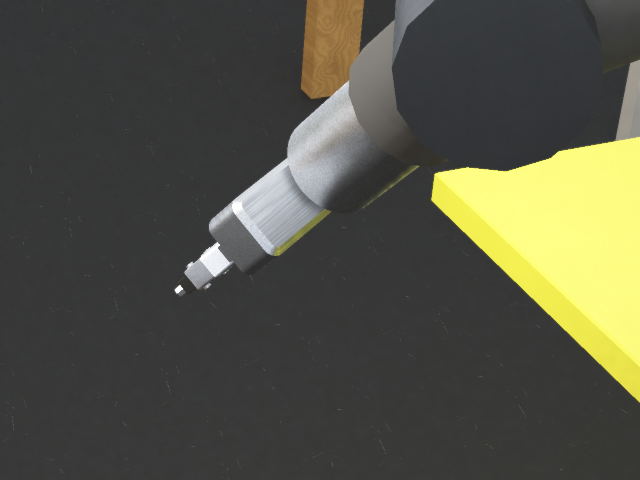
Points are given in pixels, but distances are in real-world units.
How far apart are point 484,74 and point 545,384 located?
1479 mm

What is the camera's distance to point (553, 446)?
6.419 feet

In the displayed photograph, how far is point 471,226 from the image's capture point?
126.1 centimetres

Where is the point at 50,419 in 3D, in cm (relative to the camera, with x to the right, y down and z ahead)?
(-34.2, 22.8, 193.2)

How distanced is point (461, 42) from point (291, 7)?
2.542m

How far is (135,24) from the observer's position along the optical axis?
3008mm

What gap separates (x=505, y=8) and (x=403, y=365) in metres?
1.490

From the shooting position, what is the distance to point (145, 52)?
9.511ft

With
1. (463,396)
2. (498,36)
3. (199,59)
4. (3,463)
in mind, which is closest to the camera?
(498,36)

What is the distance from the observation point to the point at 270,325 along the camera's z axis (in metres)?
2.146

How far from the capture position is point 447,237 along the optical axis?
2.388 metres

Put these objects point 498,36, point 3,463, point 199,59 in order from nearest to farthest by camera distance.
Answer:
1. point 498,36
2. point 3,463
3. point 199,59

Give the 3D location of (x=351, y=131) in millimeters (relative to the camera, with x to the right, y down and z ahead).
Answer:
(15, -52, 728)

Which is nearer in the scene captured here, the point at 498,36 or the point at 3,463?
the point at 498,36

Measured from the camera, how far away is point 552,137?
649 millimetres

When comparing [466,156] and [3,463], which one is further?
[3,463]

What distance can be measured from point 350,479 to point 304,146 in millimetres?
1164

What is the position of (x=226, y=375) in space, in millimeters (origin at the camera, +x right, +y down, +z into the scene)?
(-125, 182, 2038)

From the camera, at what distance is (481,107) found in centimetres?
64.4

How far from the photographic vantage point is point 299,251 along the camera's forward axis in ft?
7.615

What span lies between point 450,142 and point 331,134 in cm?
10.1

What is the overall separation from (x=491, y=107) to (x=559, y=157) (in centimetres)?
71.1
